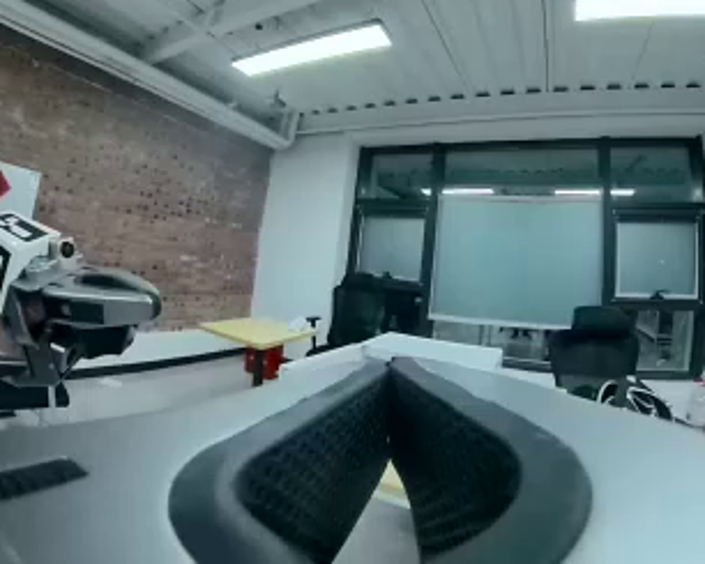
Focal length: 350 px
What distance separates the point at (508, 111) from the point at (524, 265)? I need it in feet. A rough figure will do.
5 ft.
What's the camera's distance to the point at (132, 79)? I need it in feet. A rough figure will do.
8 ft.
Out of the point at (508, 111) and the point at (524, 265), which one is the farther away?
The point at (524, 265).
Could you estimate how far the point at (335, 307) is from the camera? I need it in feet. A rough figure will do.
12 ft.
What's the depth to the point at (441, 97)? I need it in feet. A rough figure will do.
10 ft.
